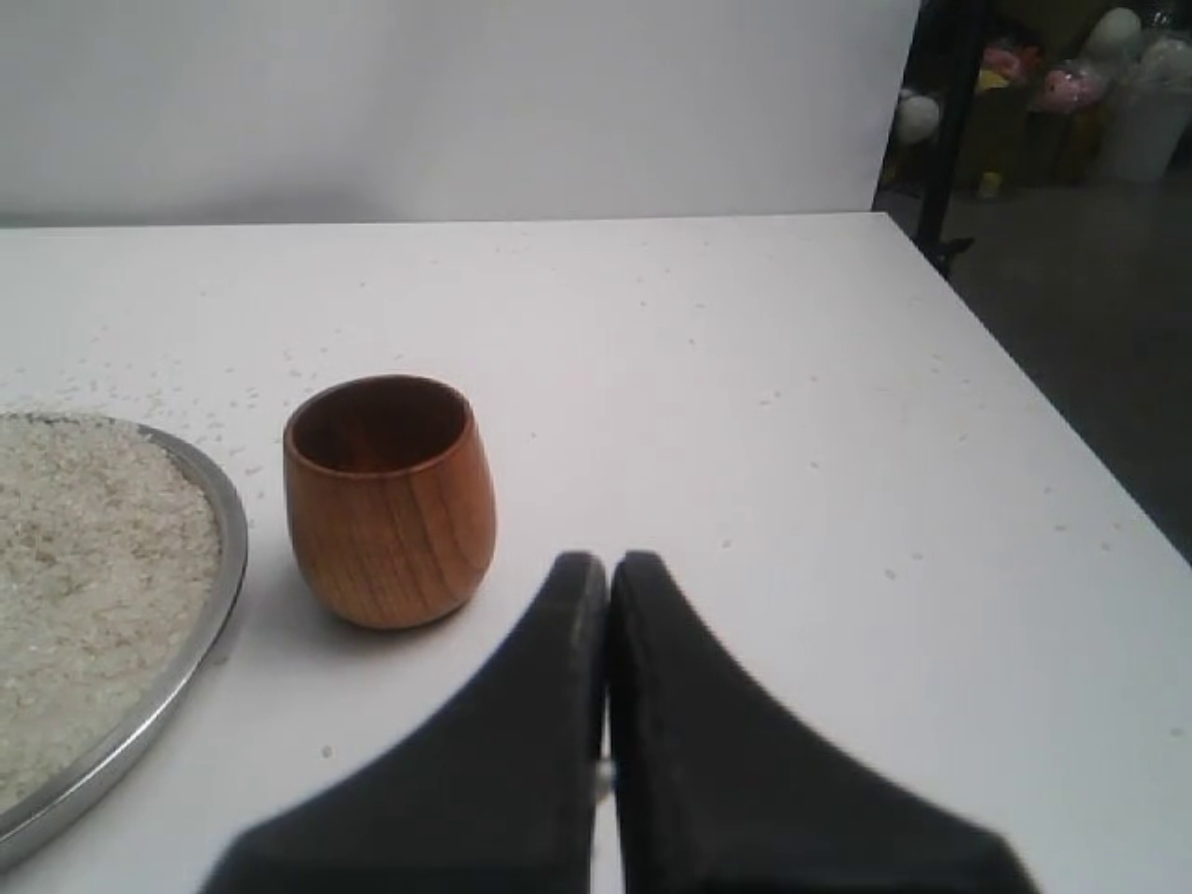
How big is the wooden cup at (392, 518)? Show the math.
Physical span: about 9.6 cm
Opposite edges: (375, 379), (406, 626)
Span in pixels = sqrt((406 - 375)^2 + (626 - 379)^2) = 249 px
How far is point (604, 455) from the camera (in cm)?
45.3
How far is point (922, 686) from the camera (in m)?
0.336
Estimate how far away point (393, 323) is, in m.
0.568
